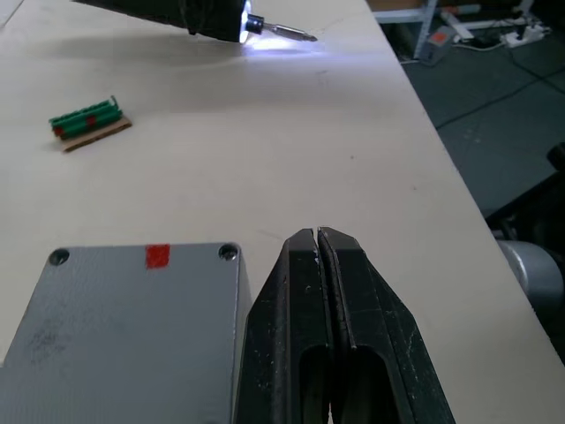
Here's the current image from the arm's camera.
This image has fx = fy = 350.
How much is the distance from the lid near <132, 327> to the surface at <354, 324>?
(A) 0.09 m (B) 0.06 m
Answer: A
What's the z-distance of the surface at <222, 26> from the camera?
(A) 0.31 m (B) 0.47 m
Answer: A
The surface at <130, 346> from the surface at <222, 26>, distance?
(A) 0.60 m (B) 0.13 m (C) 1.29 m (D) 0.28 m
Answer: D
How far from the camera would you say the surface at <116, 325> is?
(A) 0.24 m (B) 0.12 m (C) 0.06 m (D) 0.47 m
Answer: B
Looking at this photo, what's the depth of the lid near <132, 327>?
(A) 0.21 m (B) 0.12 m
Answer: B
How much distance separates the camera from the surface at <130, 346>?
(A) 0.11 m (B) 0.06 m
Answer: A
